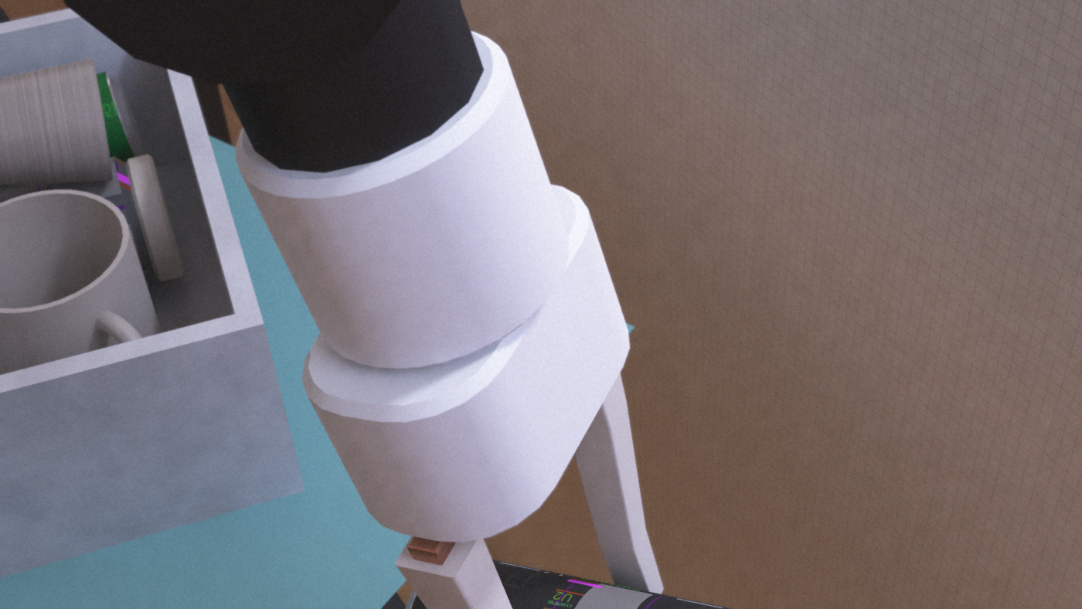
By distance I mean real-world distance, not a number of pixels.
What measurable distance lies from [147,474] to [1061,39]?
467 mm

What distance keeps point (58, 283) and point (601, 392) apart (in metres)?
0.48

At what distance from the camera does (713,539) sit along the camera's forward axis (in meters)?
1.25

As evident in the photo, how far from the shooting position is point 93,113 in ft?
2.61

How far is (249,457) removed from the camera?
755 mm

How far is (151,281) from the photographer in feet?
2.84

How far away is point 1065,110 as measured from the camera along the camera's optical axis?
69.6 cm

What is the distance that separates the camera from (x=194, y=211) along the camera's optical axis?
0.94 metres

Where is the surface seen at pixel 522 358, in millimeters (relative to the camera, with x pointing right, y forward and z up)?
(-4, 382, -13)

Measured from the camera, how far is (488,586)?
41.7 cm

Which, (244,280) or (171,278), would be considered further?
(171,278)

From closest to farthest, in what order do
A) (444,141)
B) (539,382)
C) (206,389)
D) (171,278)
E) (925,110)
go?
(444,141), (539,382), (206,389), (925,110), (171,278)

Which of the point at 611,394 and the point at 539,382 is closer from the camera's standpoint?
the point at 539,382

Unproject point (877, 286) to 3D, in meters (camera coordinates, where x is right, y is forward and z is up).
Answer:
(0.194, 0.888, 0.010)

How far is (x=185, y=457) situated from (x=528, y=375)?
0.40 m

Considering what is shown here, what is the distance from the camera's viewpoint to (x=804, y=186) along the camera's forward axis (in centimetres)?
91.3

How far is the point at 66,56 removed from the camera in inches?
35.57

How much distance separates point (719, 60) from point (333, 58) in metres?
0.65

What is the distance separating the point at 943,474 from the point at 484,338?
1.968 feet

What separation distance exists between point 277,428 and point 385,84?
1.438 feet

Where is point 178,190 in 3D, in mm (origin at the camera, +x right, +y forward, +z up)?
(-225, 956, 71)

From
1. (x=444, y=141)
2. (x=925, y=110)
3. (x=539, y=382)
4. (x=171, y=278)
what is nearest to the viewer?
(x=444, y=141)
